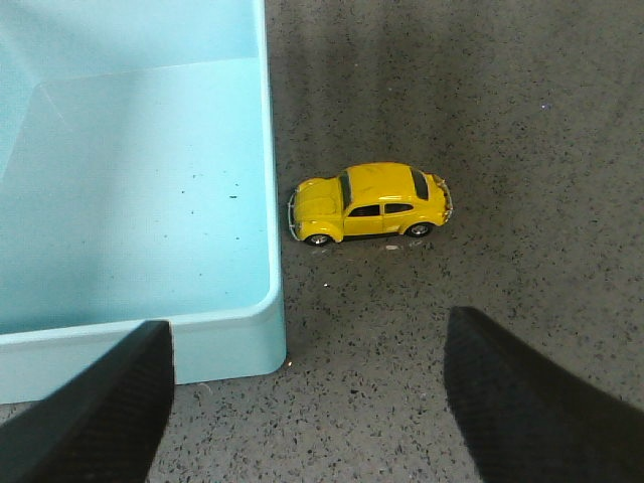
distance from the surface at (219, 407) to the surface at (533, 133) in millimeters? Answer: My estimate is 300 mm.
How far is the surface at (131, 299) to the surface at (144, 352) in millimeters? Answer: Around 247 mm, point to point.
what is distance of the surface at (131, 299) to the camera
Use millimeters. Answer: The surface at (131, 299) sits about 322 mm away.
